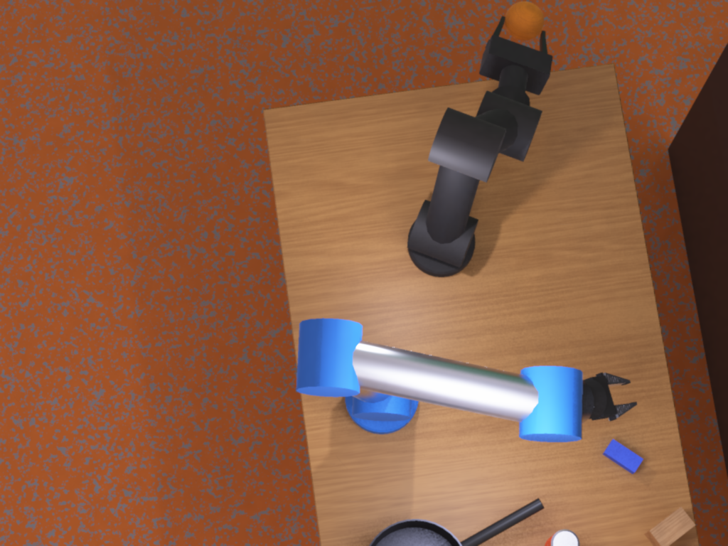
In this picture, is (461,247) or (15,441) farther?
(15,441)

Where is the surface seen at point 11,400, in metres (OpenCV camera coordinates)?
(-0.830, 0.300, 4.357)

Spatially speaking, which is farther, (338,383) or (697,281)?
(697,281)

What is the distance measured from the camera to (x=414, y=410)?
3.566 metres

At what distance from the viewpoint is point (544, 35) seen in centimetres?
363.1

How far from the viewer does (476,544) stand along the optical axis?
342.7cm

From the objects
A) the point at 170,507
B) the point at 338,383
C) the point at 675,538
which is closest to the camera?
the point at 338,383

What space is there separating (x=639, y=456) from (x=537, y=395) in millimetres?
436

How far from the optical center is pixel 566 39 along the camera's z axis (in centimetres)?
455.9

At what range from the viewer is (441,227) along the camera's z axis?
348.0cm

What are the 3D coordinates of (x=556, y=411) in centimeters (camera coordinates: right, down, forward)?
(33.1, 23.8, 319.4)

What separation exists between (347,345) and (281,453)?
1219 millimetres

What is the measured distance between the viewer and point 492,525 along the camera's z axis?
3428 millimetres

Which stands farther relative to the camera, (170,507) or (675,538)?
(170,507)

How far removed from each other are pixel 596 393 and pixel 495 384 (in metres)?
0.209

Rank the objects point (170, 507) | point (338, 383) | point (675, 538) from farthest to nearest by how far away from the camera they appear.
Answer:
point (170, 507)
point (675, 538)
point (338, 383)

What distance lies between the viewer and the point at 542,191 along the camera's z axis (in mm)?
3697

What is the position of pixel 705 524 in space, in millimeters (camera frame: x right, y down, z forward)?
(792, 582, 4295)

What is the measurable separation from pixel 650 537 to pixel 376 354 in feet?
2.355

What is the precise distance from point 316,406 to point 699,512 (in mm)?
1157

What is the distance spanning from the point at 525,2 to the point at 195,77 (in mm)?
1164

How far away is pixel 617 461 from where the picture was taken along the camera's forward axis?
3.554m

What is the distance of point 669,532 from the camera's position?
3480 mm
